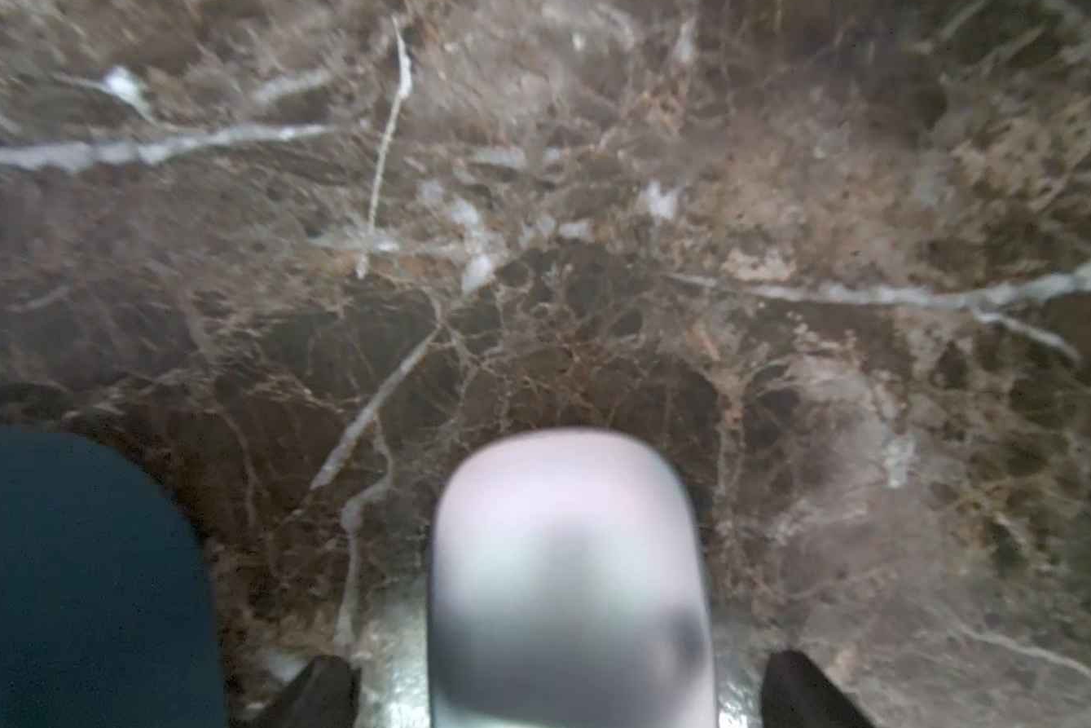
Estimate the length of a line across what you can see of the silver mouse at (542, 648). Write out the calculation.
Real span ≈ 5.5 cm
Opposite edges: (428, 653), (711, 643)
Span in pixels = √((711 − 428)² + (653 − 643)²) = 283 px
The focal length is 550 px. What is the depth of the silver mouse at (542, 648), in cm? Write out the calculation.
Distance from the camera = focal length × real span / span in pixels = 550 × 5.5 / 283 = 10.7 cm
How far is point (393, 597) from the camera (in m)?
0.13
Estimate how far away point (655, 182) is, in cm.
12.4
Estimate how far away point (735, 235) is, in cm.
12.4
